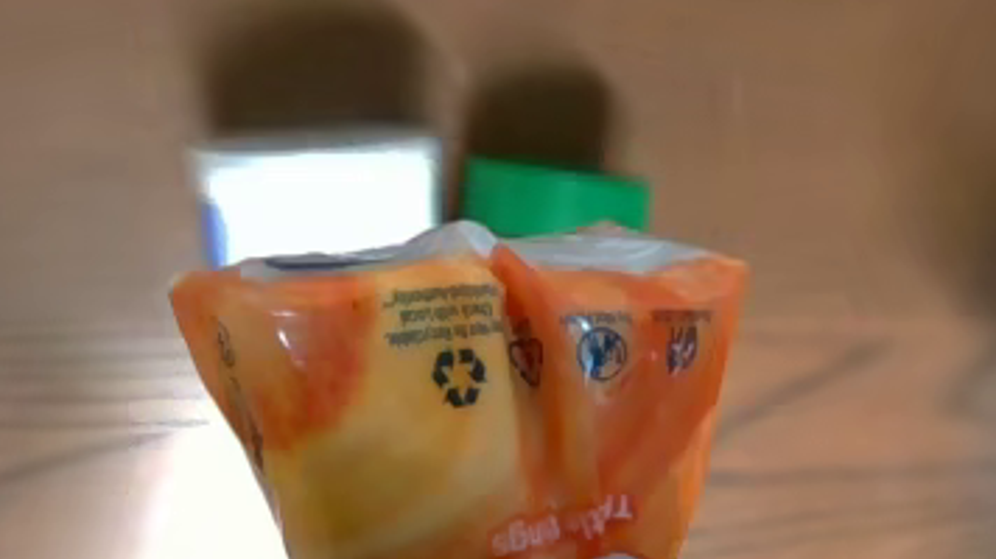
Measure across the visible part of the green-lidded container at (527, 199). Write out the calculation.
True size ≈ 6.3 cm
Opposite edges: (462, 193), (648, 214)
Size in the image = √((648 - 462)² + (214 - 193)²) = 187 px
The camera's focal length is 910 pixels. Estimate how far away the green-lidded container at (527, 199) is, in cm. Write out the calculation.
Depth = focal length · true size / size in the image = 910 · 6.3 / 187 = 30.7 cm
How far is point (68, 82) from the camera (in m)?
0.312
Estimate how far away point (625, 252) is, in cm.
8.5
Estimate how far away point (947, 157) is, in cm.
39.6
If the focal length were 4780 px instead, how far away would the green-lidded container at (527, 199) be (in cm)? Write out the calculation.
Depth = focal length · true size / size in the image = 4780 · 6.3 / 187 = 161.0 cm
